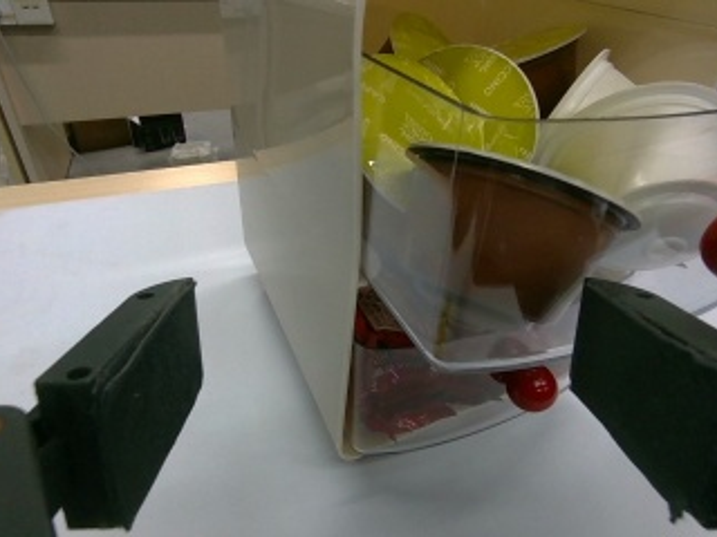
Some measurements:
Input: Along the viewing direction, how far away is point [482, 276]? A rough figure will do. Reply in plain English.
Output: Roughly 10 cm from the viewpoint.
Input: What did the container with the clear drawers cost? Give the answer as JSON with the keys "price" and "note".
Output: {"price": null, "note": "The photo does not show what the container cost."}
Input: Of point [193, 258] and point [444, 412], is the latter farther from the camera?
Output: no
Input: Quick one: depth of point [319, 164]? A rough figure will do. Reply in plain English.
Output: Looks like 12 cm.
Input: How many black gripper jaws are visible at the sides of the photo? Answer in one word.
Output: Two
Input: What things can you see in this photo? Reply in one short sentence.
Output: I can see a white container with clear drawers, brown and white capsules or cups, yellow-green lids, red knobs, a white tabletop and black gripper jaws.
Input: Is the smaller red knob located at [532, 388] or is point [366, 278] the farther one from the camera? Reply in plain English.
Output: The smaller red knob located at [532, 388] is the more distant one.
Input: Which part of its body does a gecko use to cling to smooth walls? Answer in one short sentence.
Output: A gecko clings to smooth walls with the tiny hairs on its toe pads.
